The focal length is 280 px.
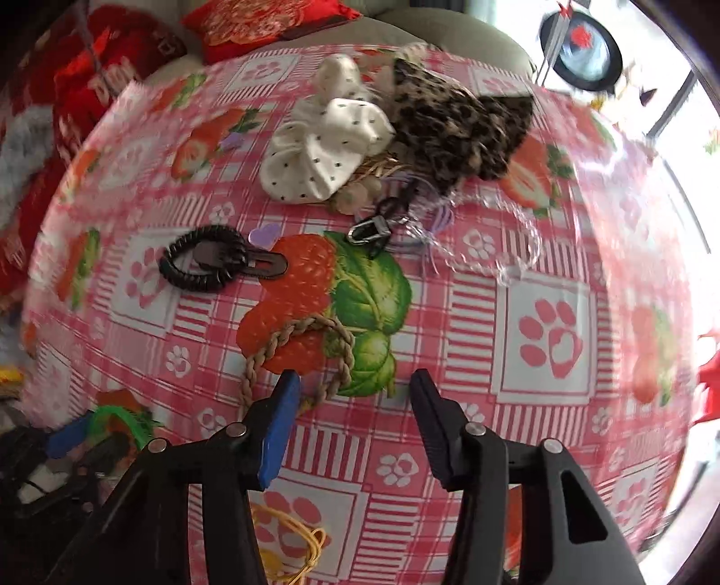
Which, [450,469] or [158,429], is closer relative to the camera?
[450,469]

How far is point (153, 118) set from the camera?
210 mm

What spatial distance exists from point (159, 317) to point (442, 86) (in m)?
0.225

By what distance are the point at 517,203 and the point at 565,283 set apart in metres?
0.059

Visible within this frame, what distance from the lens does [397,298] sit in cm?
13.6

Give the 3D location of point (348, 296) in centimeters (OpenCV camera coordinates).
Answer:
(-0.2, -0.5, 13.8)

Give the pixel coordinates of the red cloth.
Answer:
[104, 85]

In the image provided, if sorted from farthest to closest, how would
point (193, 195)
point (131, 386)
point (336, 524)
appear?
point (193, 195), point (131, 386), point (336, 524)

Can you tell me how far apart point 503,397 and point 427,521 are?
2.96 inches

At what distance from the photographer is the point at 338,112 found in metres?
0.113

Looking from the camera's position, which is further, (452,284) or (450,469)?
(452,284)

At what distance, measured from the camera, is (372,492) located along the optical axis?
0.369 ft

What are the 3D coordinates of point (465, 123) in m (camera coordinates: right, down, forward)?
(0.065, -0.105, 0.124)

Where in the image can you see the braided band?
(293, 355)

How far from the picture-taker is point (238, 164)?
0.167 meters

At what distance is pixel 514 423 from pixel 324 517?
0.352ft

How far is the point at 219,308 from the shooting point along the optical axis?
0.460 ft

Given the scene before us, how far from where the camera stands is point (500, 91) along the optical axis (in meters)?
0.178

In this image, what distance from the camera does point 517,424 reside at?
0.115 m
